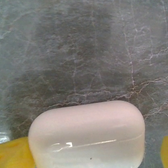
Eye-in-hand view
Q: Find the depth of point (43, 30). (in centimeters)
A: 7.9
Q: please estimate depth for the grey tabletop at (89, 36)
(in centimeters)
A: 8.0
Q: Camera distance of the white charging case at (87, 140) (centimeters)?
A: 7.6
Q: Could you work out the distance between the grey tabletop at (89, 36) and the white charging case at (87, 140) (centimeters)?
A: 5.1
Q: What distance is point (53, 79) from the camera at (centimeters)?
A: 8.7
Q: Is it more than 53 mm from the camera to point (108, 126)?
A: yes
